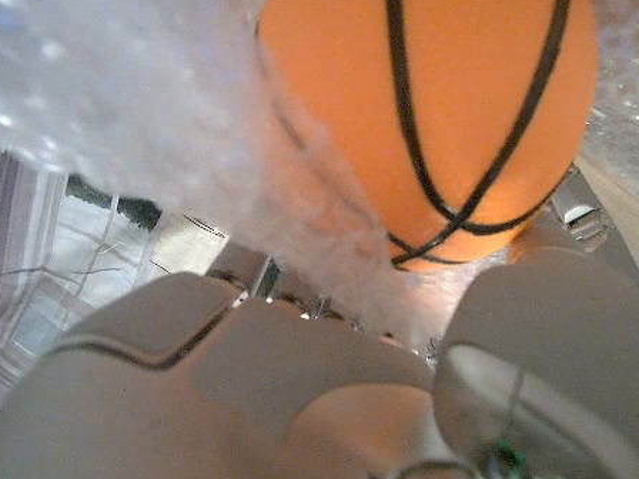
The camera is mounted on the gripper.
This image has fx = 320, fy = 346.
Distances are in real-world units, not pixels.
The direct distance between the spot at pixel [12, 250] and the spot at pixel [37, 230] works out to 7 cm.
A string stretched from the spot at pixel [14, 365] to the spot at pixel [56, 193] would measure 33 cm.
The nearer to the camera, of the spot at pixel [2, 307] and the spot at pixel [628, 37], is the spot at pixel [628, 37].
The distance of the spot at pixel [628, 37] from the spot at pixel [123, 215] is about 71 cm.
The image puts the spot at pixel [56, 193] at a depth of 63 cm.
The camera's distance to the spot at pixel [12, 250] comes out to 67 cm.
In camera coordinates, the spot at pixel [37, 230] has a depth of 65 cm.
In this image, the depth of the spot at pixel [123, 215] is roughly 64 cm.
